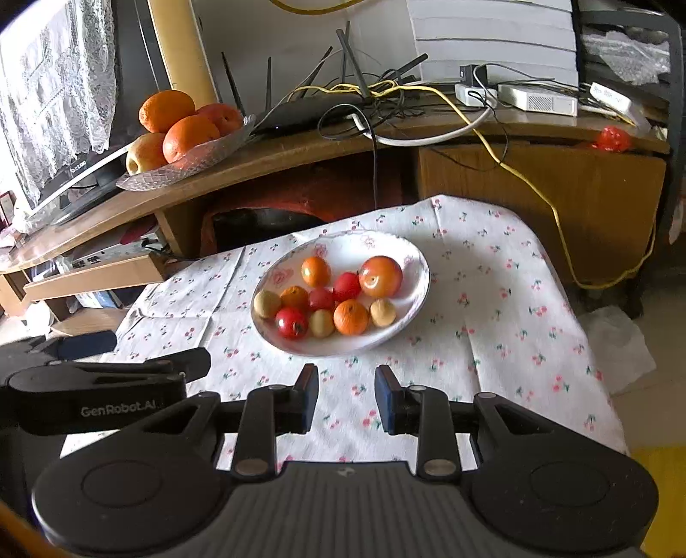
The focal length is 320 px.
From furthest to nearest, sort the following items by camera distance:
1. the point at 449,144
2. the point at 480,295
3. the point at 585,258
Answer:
the point at 585,258, the point at 449,144, the point at 480,295

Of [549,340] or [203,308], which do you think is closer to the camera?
[549,340]

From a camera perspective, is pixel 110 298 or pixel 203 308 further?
pixel 110 298

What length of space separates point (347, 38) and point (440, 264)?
474 mm

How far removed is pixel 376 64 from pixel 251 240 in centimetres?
49.1

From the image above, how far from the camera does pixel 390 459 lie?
0.21 metres

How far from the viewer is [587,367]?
208mm

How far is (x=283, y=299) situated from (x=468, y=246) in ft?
0.72

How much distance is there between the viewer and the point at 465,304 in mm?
300

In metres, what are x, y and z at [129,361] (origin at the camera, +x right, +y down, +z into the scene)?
(-0.285, 0.084, 0.347)

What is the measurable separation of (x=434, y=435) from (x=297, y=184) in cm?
48.3

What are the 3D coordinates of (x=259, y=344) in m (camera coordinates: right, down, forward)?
(-0.091, 0.049, 0.327)

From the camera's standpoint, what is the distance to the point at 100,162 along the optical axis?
567 mm

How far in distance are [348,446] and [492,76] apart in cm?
66.9

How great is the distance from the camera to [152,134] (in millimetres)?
379

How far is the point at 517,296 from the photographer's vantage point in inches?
11.34

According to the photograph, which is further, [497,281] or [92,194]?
[92,194]

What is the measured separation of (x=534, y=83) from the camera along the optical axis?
16.04 inches

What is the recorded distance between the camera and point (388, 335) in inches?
9.99

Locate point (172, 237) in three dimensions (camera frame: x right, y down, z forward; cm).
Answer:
(-29.0, -10.2, 47.5)

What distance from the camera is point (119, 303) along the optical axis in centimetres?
69.5

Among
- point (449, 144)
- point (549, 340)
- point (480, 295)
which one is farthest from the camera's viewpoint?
point (449, 144)

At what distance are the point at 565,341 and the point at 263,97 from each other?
754mm
